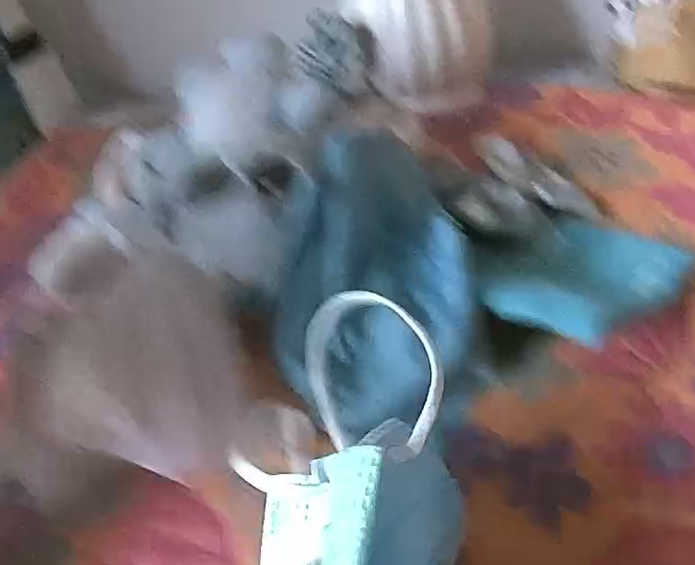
What's the depth of pixel (490,295) in this frame?
Options: 5.5 centimetres | 18.1 centimetres | 10.0 centimetres | 3.1 centimetres
-> 18.1 centimetres
i need the depth for pixel (48,163)
Options: 43.8 centimetres | 105.4 centimetres | 28.3 centimetres | 68.0 centimetres
-> 43.8 centimetres
How far are pixel (554,528) and pixel (504,244) from each other?
Options: 24.2 centimetres | 6.0 centimetres | 12.1 centimetres
-> 12.1 centimetres
How far is pixel (504,244) from where the picture was taken?
Options: 32.5 centimetres | 22.6 centimetres
-> 22.6 centimetres
In this image, which is closer: pixel (112,85) or pixel (461,441)?
Options: pixel (461,441) | pixel (112,85)
-> pixel (461,441)
What distance is pixel (657,470) from the camera at?
Options: 14.2 centimetres | 9.9 centimetres
-> 14.2 centimetres
how far pixel (48,163) from pixel (112,85)
Options: 5.5 centimetres | 24.3 centimetres | 11.6 centimetres
-> 11.6 centimetres
